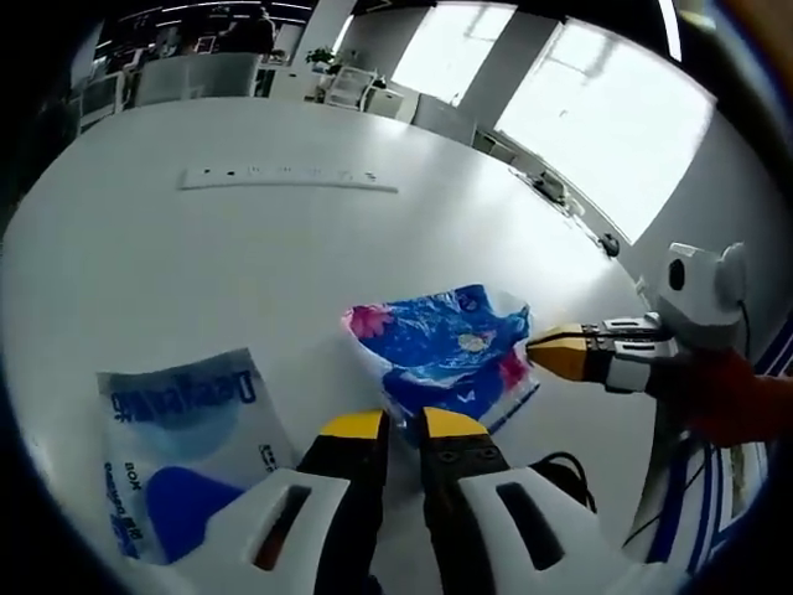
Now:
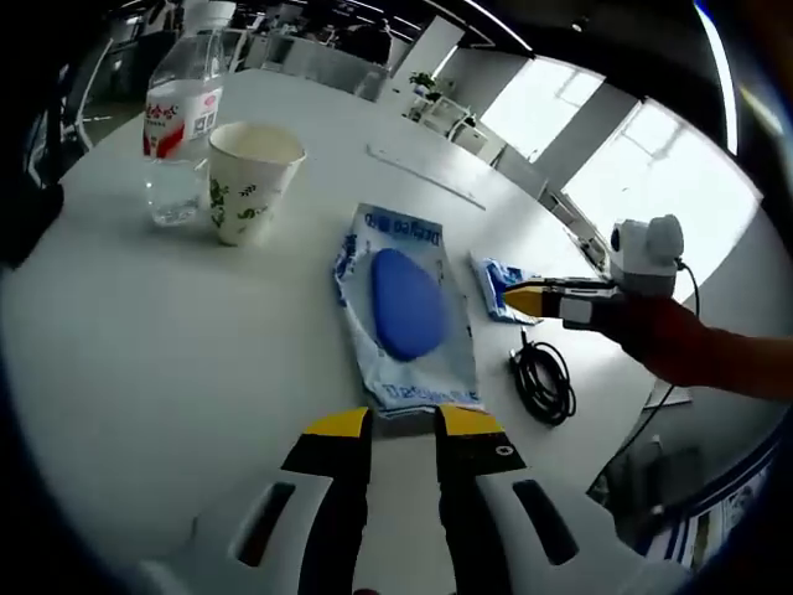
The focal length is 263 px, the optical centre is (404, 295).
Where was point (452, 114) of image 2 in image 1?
[360, 82]
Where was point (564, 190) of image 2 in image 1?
[497, 127]
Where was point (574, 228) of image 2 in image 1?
[519, 165]
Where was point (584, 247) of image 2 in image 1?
[537, 184]
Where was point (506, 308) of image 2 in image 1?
hidden
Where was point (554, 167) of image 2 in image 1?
[481, 107]
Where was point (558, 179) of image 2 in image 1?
[488, 117]
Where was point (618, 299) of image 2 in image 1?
moved
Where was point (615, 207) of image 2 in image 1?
[557, 133]
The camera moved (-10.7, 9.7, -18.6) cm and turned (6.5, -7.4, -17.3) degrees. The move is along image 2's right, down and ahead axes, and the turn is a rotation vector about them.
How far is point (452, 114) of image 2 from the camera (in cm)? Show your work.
Same point in image 1: (360, 82)
Lens distortion: too large to triangulate
Depth ≈ 267.9 cm
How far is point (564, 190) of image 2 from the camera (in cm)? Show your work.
Same point in image 1: (497, 127)
Lens distortion: too large to triangulate
Depth ≈ 237.9 cm
